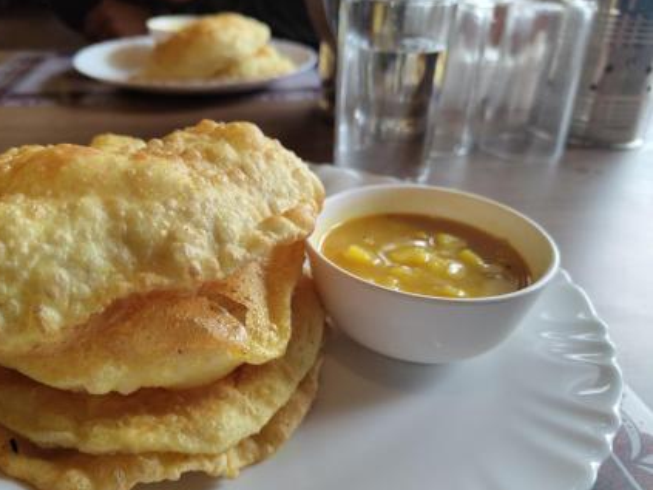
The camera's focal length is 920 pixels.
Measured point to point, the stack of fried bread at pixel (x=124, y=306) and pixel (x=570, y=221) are twenty-nine centimetres apart.
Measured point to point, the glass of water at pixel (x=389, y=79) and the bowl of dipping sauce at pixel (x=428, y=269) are twenty centimetres apart.
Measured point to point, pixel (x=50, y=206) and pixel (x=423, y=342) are sixteen centimetres apart.
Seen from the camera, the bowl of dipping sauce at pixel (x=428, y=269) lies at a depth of forty-one centimetres.
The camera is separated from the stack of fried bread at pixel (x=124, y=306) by thirty-five centimetres.
